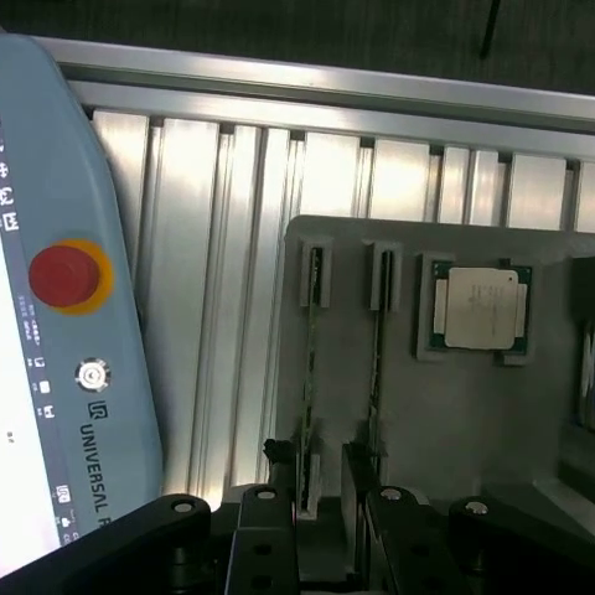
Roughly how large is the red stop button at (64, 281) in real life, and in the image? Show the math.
Actual span ≈ 2.8 cm
Opposite edges: (64, 246), (64, 306)
Apparent span = 306 - 246 = 60 px
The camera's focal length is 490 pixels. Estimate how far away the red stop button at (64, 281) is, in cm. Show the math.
Depth = focal length * actual span / apparent span = 490 * 2.8 / 60 = 22.9 cm
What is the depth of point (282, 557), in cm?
8.3
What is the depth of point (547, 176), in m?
0.279
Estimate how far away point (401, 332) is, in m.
0.272
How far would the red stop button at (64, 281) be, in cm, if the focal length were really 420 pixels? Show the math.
Depth = focal length * actual span / apparent span = 420 * 2.8 / 60 = 19.6 cm
